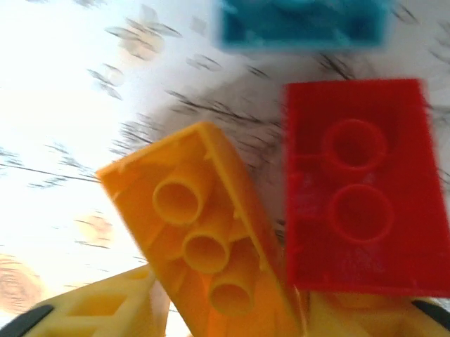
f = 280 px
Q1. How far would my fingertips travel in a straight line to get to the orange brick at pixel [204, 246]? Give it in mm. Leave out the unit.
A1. 28

